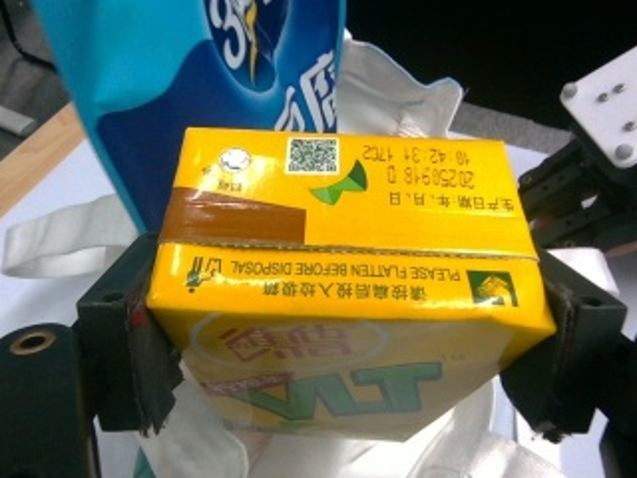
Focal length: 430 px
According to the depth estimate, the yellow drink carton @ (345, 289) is seven centimetres from the camera.
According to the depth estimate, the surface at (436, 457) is twenty-one centimetres from the camera.
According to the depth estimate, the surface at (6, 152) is one hundred twenty-six centimetres from the camera.
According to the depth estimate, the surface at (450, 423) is twenty-three centimetres from the camera.
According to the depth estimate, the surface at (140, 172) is twelve centimetres from the camera.
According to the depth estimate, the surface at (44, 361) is six centimetres from the camera.
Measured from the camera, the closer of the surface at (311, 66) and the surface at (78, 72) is the surface at (78, 72).
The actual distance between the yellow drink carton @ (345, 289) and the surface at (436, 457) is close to seventeen centimetres.
